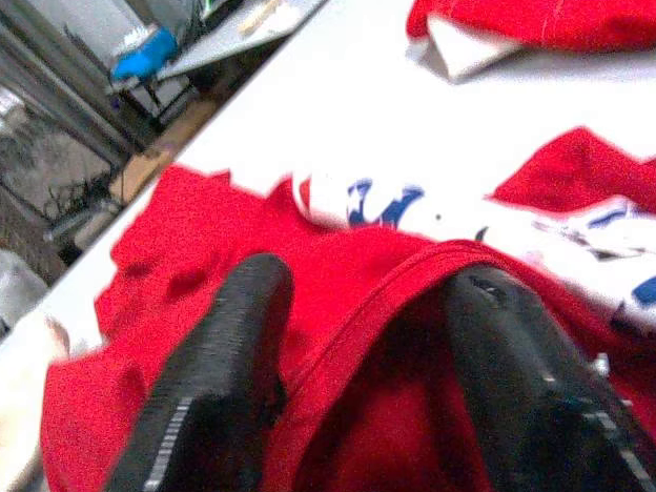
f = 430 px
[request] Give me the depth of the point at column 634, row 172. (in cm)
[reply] 14.9 centimetres
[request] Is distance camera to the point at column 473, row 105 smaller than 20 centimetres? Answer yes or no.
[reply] no
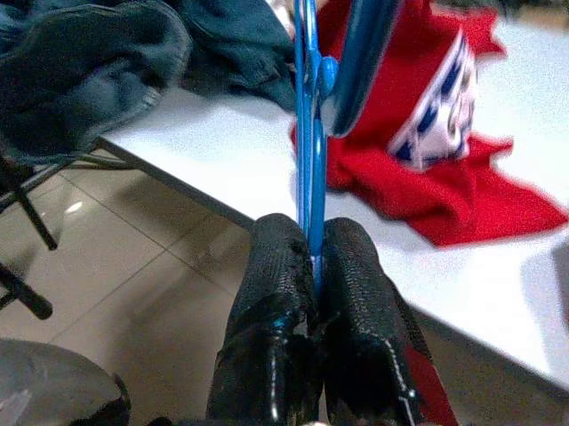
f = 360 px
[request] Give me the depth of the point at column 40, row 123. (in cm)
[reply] 33.4 centimetres
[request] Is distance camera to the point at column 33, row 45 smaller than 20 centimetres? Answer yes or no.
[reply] no
